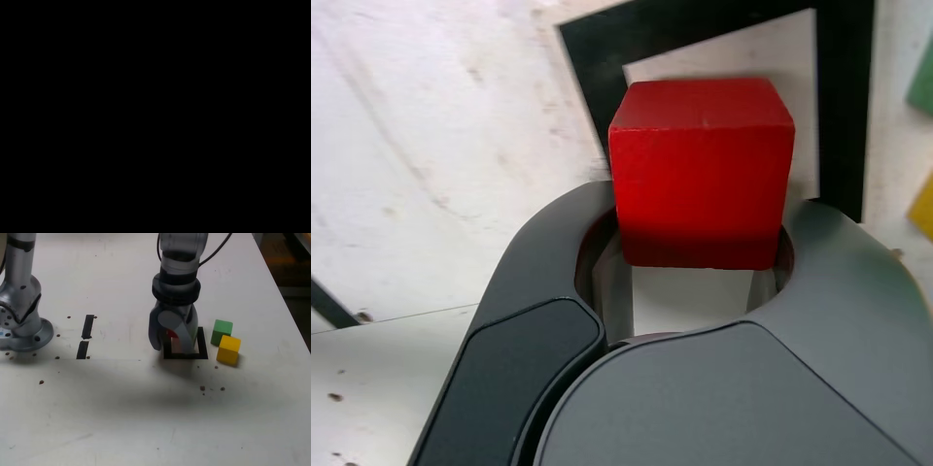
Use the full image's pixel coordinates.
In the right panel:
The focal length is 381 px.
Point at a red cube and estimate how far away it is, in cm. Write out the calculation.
Pixel: (699, 173)
Endpoints: (611, 174), (788, 174)
Apparent span = 788 - 611 = 177 px
True span ≈ 4.0 cm
Distance from the camera = focal length × true span / apparent span = 381 × 4.0 / 177 = 8.6 cm
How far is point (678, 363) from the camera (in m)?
0.061
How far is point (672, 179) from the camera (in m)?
0.089
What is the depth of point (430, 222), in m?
0.174
